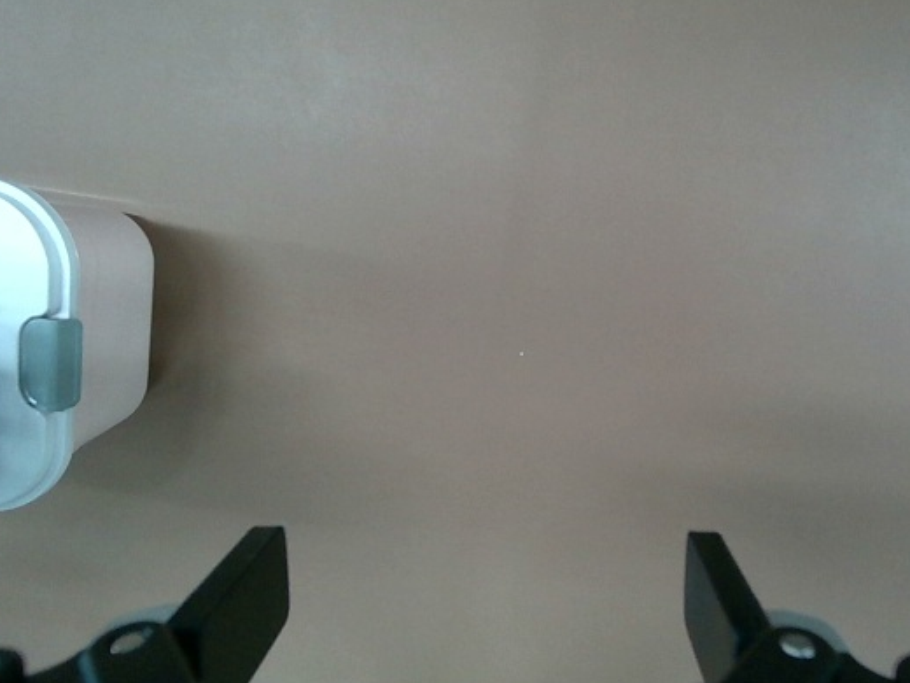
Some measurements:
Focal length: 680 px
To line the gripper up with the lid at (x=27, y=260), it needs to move 31.8 cm to the left.
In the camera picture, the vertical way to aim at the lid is up.
